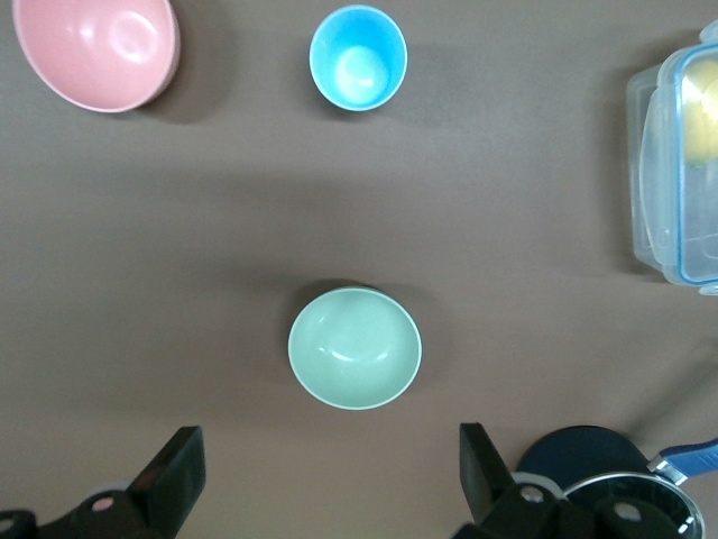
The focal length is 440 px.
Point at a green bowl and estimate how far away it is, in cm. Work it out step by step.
Pixel: (355, 341)
Edges: (310, 303), (400, 393)
Apparent size = √((400 - 310)² + (393 - 303)²) = 127 px
Physical size ≈ 13.3 cm
Distance from the camera = focal length × physical size / apparent size = 440 × 13.3 / 127 = 46.1 cm
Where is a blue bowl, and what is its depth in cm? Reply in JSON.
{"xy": [357, 51], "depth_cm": 40.3}
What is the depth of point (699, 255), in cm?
39.2
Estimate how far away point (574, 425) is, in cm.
51.2
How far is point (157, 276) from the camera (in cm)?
48.0
